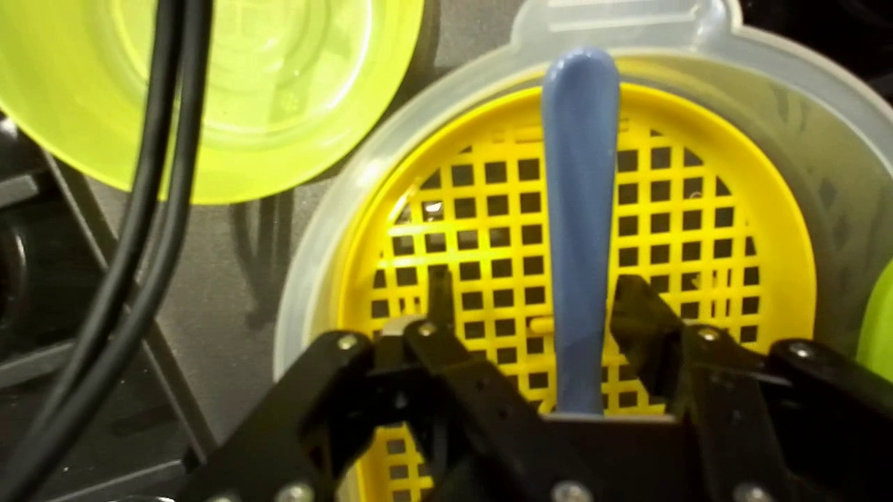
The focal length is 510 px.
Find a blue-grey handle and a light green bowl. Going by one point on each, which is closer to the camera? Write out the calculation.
Blue-grey handle: pixel (580, 210), depth: about 12.9 cm
Light green bowl: pixel (348, 133), depth: about 15.1 cm
Comparison: 12.9 < 15.1
Closer to the camera: blue-grey handle
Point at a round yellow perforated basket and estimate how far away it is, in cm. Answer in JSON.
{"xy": [784, 210], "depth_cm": 16.2}
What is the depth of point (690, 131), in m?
0.16
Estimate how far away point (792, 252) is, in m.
0.17
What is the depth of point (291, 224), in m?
0.20
